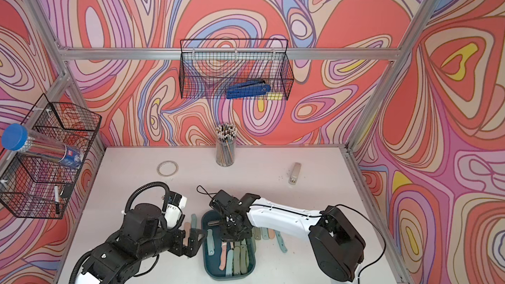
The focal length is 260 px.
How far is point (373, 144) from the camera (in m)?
1.101
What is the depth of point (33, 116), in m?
0.785
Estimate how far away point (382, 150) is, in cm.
104.5
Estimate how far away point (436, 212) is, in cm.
78.0
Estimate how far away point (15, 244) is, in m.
0.732
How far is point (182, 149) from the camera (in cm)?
125.2
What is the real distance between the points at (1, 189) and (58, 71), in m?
0.501
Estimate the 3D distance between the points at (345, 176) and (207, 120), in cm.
65.5
